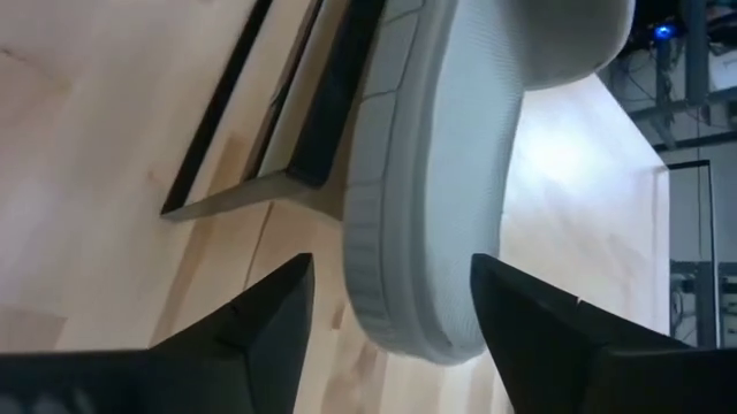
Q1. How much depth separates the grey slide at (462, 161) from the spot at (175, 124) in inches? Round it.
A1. 5 inches

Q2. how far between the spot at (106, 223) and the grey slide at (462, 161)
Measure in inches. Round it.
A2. 8 inches

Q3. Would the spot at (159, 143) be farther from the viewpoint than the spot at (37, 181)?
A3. yes

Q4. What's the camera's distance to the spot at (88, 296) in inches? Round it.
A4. 8 inches

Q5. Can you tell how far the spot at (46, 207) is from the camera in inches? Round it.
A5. 8 inches

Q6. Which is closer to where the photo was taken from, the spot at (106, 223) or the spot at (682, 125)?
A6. the spot at (106, 223)

